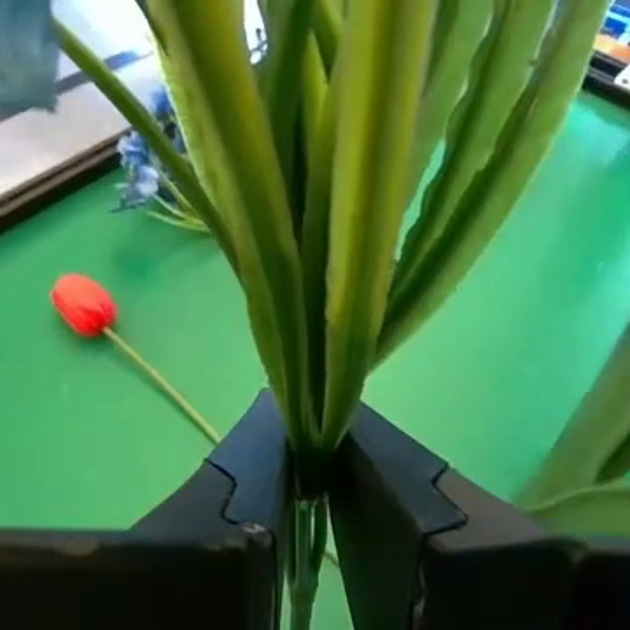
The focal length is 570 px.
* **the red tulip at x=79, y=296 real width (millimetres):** 33
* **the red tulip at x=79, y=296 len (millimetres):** 48
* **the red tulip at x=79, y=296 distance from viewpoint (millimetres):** 388
